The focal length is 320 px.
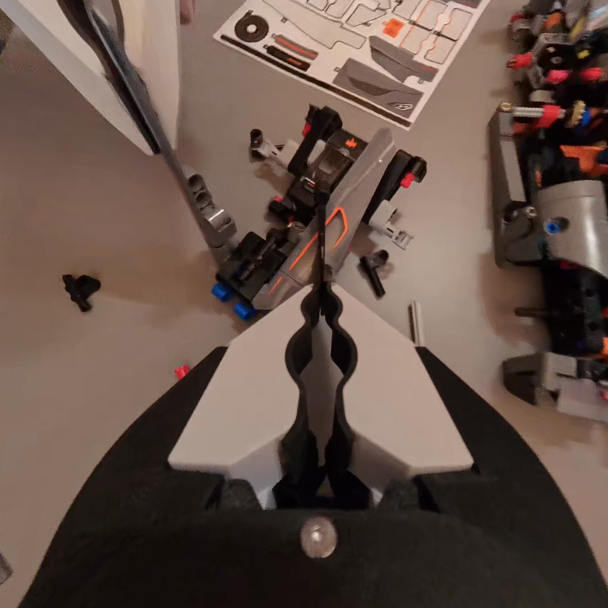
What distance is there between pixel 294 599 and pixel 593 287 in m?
0.178

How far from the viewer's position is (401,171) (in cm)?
16.1

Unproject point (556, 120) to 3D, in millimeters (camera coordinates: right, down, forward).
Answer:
(146, -105, 178)

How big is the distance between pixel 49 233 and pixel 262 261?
13.5 centimetres

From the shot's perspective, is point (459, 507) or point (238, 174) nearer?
point (459, 507)

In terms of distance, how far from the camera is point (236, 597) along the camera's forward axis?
42 millimetres

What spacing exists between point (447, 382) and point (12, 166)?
0.900ft

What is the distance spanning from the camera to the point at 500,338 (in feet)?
0.539

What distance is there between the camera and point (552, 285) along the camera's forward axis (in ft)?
0.532

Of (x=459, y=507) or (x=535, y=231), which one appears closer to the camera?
(x=459, y=507)

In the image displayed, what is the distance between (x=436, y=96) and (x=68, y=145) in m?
0.238

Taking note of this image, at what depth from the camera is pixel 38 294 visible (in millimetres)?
187

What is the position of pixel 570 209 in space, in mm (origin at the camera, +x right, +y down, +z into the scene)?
(117, -41, 134)

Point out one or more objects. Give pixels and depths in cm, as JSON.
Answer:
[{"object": "grey tabletop", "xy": [45, 389], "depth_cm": 17.2}, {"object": "white sticker sheet", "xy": [361, 19], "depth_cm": 22.9}, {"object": "loose black connector", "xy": [81, 286], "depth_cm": 18.0}]

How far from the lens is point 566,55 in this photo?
17.7 centimetres

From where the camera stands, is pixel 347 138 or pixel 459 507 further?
pixel 347 138

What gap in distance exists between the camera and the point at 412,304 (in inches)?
6.62

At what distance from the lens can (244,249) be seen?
16.2 cm
